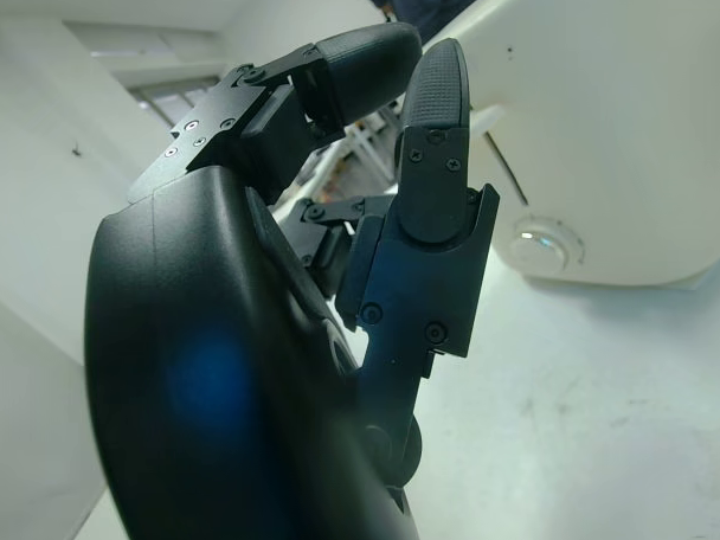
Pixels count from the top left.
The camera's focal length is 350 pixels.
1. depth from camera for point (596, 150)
14.9 cm
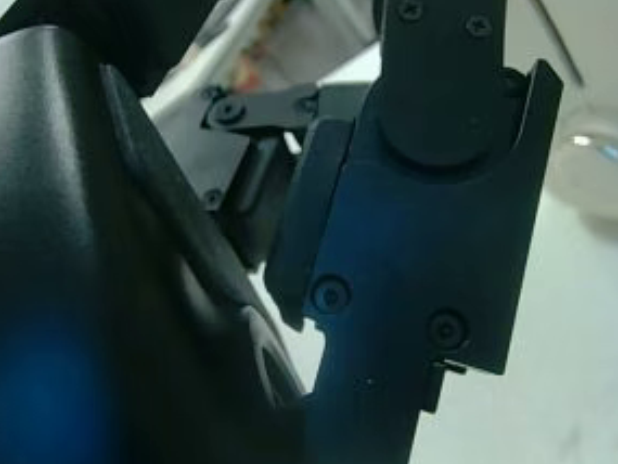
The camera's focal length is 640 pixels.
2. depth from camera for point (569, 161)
20.5 cm
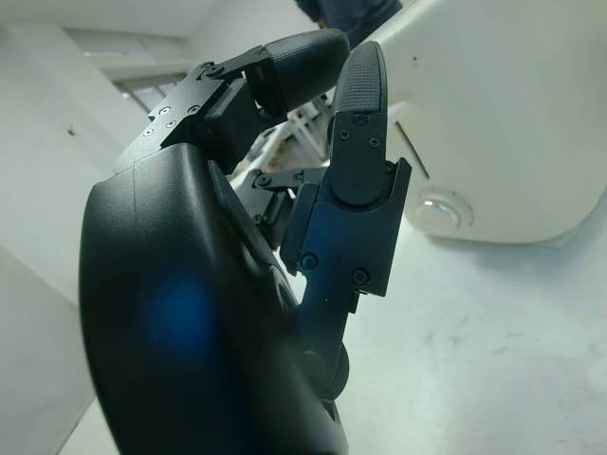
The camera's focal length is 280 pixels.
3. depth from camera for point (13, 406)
120.2 cm
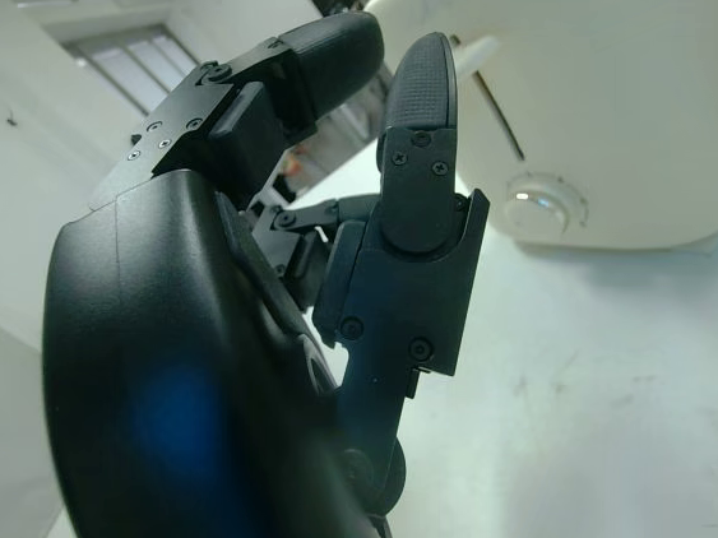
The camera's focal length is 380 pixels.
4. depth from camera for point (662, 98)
13.8 cm
